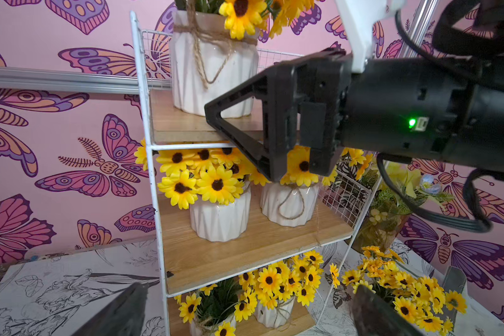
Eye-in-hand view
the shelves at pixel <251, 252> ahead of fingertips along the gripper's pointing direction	0.150 m.
